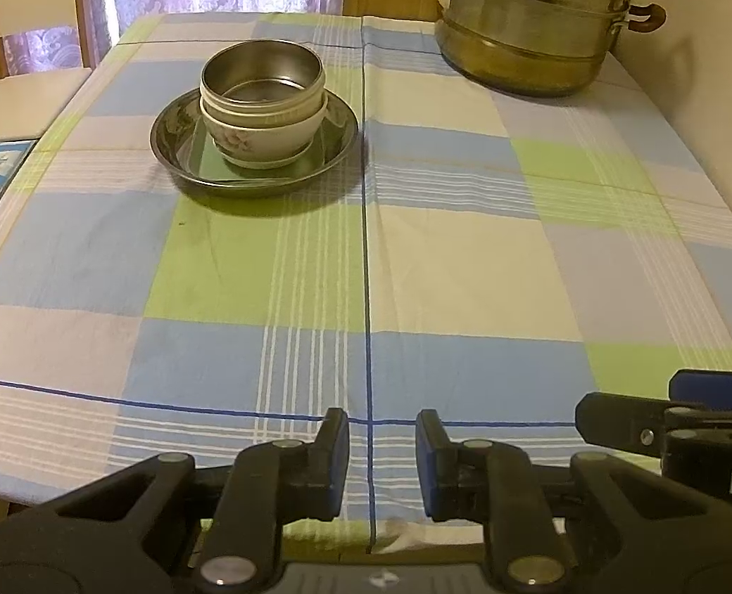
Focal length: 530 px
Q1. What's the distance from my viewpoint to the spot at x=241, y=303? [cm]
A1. 40.6

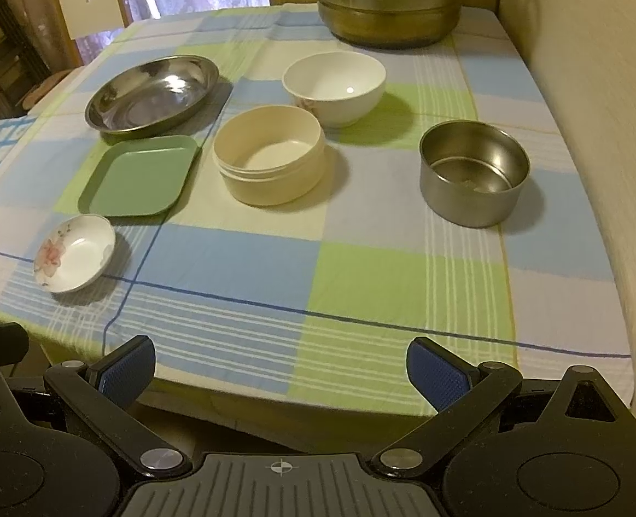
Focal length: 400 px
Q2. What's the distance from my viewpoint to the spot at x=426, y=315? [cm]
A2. 32.8

